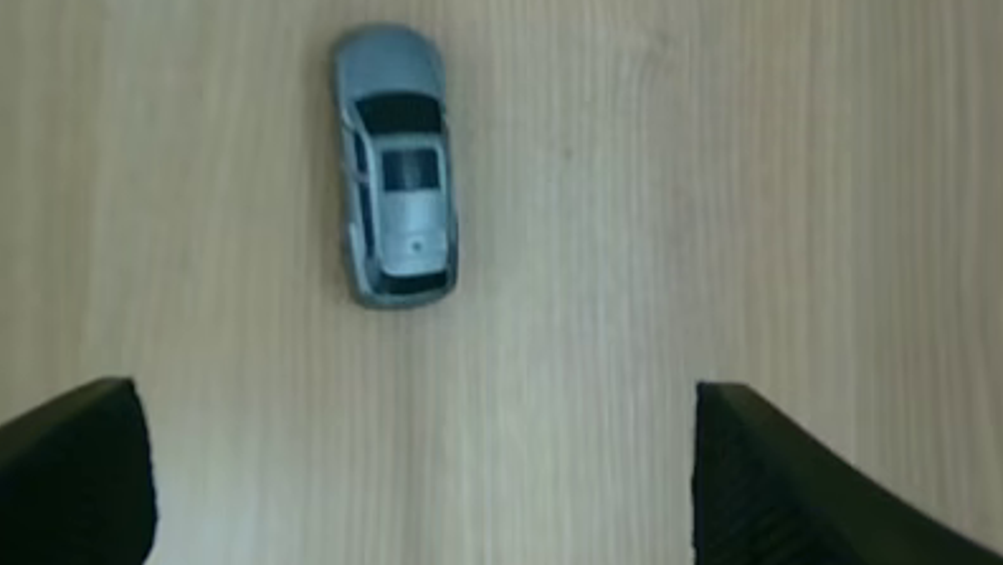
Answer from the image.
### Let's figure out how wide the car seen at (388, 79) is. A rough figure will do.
1 in

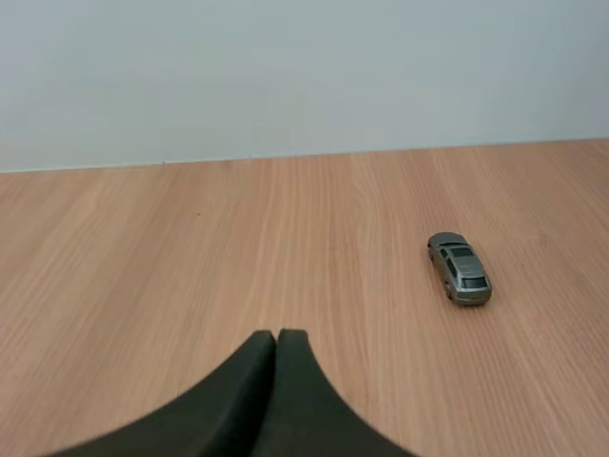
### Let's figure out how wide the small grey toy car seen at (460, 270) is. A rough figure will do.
1 in

